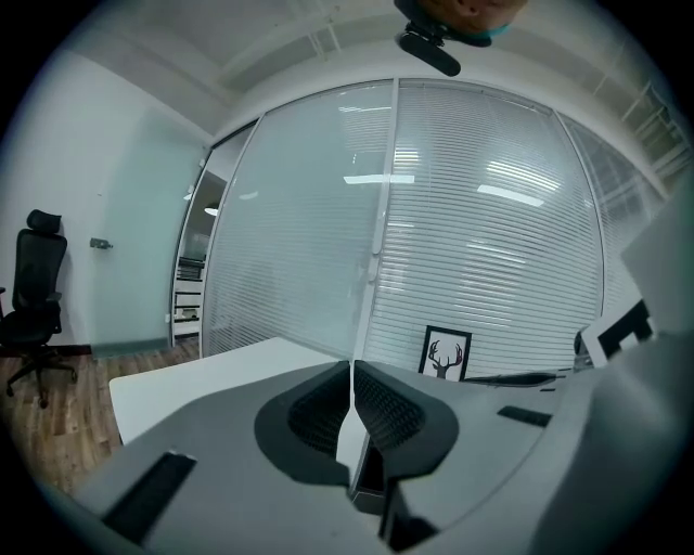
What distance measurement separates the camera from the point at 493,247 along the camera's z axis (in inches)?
18.64

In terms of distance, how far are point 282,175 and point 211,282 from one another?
0.811 meters

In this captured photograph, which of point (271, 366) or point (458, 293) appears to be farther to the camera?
point (458, 293)

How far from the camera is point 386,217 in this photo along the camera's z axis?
0.587 metres

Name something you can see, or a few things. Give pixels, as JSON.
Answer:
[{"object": "office chair", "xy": [30, 308]}]

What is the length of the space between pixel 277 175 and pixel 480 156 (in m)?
1.016

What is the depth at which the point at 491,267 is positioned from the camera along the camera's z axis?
473mm

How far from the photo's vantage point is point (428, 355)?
46.4 cm

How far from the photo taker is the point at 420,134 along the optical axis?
1.867 feet

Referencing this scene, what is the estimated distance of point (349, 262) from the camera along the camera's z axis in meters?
0.619

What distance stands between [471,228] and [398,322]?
0.437 m

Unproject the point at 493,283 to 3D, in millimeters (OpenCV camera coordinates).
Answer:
(511, 17, 468)

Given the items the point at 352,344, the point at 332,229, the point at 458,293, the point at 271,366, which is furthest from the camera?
the point at 332,229

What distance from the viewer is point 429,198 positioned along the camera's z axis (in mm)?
549

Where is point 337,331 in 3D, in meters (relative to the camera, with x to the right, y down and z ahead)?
(-0.044, 0.204, 0.615)

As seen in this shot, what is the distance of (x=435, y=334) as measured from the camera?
47.7 centimetres

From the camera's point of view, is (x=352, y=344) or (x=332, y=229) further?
(x=332, y=229)

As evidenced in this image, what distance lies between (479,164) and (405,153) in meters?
0.326
